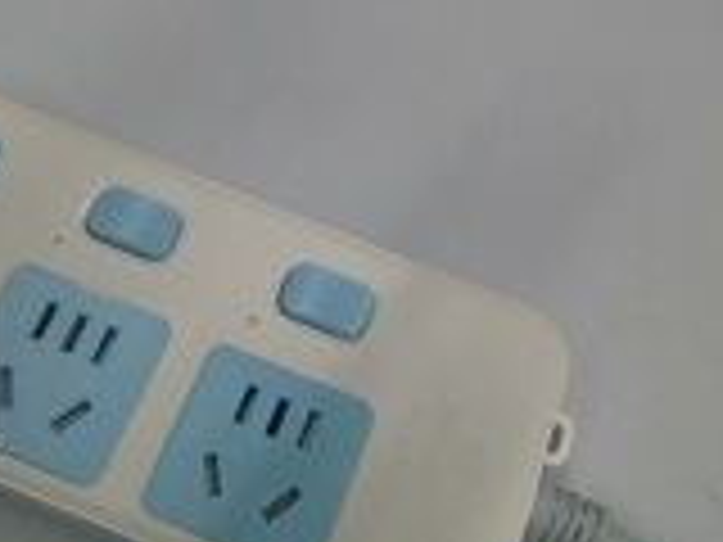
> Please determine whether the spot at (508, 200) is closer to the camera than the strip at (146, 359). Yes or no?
No.
